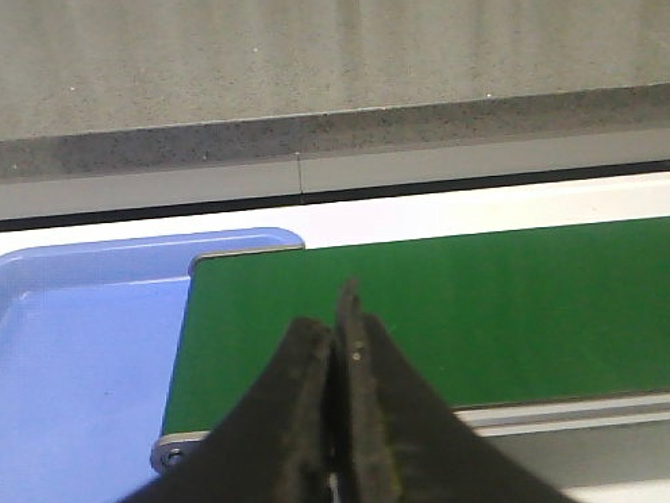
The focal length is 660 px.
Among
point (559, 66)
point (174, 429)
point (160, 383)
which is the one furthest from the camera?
point (559, 66)

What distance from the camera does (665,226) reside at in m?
0.454

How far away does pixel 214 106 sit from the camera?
0.605 meters

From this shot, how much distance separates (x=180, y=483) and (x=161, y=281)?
0.492 m

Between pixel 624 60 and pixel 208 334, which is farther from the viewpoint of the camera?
pixel 624 60

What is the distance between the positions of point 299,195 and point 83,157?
19.7 cm

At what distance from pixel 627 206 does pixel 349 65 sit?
0.977 ft

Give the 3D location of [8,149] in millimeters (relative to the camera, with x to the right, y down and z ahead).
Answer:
(-283, -89, 577)

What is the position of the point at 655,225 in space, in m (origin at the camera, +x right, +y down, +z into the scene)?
(0.217, -0.018, 0.454)

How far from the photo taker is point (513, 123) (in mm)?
595

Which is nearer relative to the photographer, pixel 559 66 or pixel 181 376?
pixel 181 376

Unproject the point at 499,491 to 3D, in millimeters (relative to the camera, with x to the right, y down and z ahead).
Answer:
(15, 22, 63)

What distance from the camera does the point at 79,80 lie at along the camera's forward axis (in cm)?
67.7

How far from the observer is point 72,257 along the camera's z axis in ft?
1.747

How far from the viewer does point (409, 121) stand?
1.931ft

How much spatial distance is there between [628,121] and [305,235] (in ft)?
1.015

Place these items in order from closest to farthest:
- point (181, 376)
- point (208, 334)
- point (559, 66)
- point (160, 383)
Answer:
point (181, 376), point (208, 334), point (160, 383), point (559, 66)

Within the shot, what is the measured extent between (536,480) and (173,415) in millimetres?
304

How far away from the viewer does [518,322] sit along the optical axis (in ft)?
1.266

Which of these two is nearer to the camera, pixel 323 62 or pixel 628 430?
pixel 628 430

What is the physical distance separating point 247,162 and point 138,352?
20.8 centimetres

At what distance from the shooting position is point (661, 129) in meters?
0.608

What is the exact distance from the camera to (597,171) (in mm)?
639
